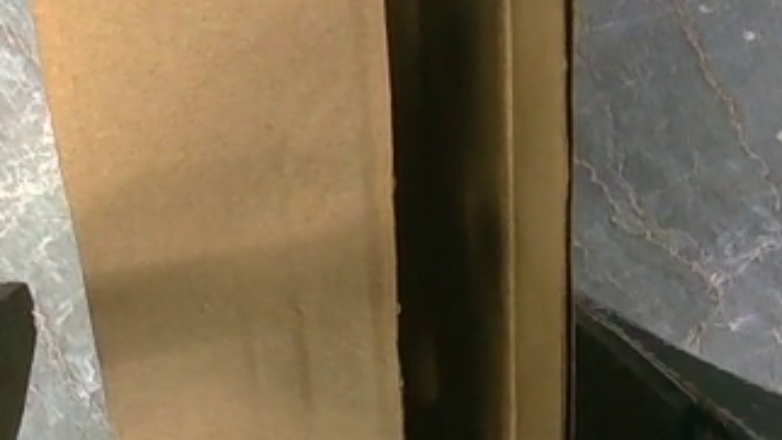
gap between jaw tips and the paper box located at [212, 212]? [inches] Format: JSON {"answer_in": 1}
